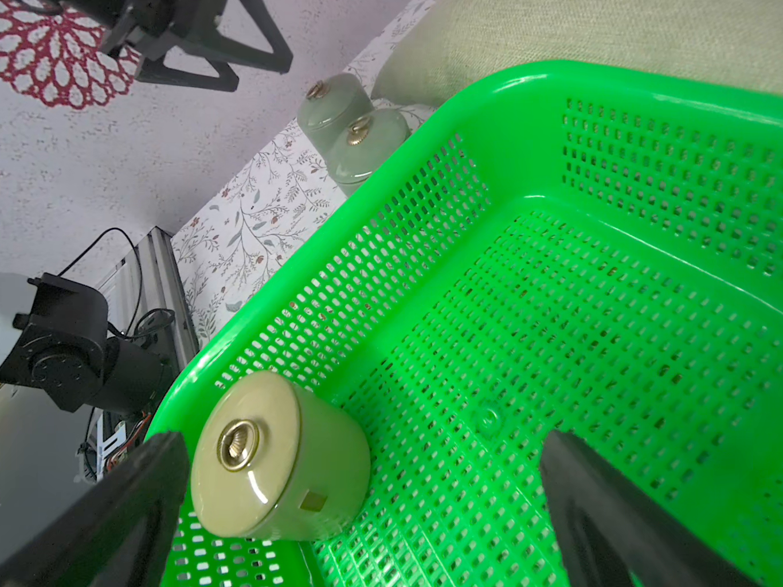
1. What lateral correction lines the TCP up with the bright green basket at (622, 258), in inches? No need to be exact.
Right by 7 inches.
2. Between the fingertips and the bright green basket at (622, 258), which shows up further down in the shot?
The fingertips.
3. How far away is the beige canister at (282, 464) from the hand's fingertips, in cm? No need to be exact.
13 centimetres.
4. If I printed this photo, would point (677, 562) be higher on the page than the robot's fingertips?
No.
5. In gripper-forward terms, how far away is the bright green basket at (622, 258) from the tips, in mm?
169 millimetres.
